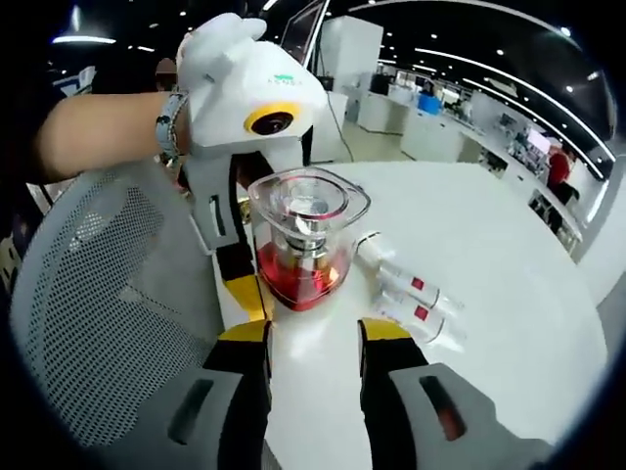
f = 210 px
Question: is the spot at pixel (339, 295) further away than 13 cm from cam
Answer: yep

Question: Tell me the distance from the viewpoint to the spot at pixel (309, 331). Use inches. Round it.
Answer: I'd estimate 8 in.

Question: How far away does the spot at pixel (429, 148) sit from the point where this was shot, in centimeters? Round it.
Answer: Roughly 228 cm.

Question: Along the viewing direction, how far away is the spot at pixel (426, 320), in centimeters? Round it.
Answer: The depth is 18 cm.

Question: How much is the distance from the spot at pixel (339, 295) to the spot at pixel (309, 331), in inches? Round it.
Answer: 2 in

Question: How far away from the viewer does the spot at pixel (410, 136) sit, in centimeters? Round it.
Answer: Roughly 251 cm from the viewpoint.

